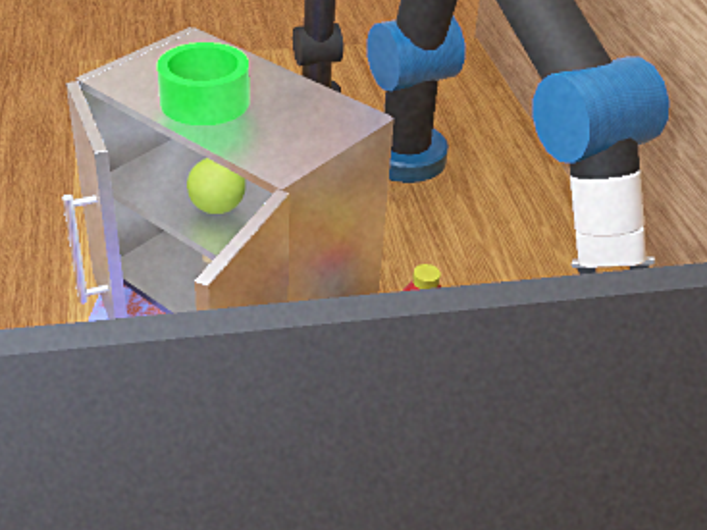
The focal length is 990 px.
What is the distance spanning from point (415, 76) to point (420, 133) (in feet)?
0.361

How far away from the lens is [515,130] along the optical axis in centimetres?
160.2

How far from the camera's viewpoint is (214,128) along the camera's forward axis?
3.387 ft

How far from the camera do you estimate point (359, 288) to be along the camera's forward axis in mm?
1175

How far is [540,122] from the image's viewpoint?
1.097 metres

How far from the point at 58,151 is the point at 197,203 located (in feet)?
5.247

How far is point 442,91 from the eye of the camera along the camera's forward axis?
1687mm

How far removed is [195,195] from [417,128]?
444mm

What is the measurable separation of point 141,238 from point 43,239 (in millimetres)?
1085

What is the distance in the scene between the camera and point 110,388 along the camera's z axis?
0.533 meters

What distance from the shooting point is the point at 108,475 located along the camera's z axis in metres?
0.577

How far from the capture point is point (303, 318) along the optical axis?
21.10 inches

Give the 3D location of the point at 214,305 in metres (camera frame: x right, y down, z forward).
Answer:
(-0.123, 0.036, 0.866)

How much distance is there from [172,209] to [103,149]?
0.169 m

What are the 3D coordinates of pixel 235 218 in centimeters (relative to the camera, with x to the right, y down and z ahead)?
(-13.7, -5.4, 113.8)

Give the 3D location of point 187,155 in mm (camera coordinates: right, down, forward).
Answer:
(-211, -139, 1235)

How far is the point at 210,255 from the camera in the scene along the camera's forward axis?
109.2cm
